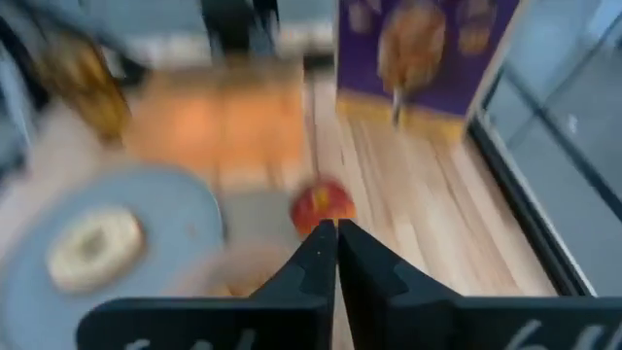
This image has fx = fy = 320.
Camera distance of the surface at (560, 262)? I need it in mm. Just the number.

354

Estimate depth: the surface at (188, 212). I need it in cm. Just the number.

42.4

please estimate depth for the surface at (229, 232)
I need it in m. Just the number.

0.408

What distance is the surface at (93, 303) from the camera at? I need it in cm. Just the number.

36.1

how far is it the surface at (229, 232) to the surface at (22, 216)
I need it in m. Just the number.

0.311

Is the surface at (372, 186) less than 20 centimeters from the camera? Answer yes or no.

No.

